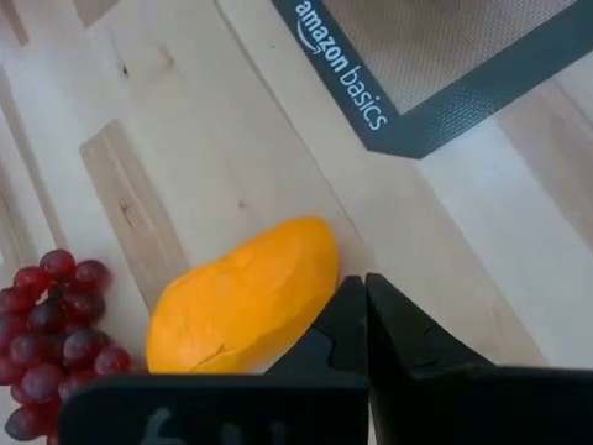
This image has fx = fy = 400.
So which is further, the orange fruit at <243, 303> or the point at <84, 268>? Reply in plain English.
The point at <84, 268> sits farther back.

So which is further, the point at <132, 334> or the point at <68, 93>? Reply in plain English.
The point at <68, 93> sits farther back.

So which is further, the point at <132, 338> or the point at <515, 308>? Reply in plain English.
The point at <132, 338> sits farther back.

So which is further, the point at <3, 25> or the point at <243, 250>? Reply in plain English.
The point at <3, 25> sits farther back.

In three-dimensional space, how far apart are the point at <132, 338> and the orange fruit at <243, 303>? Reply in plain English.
Roughly 107 millimetres in a straight line.

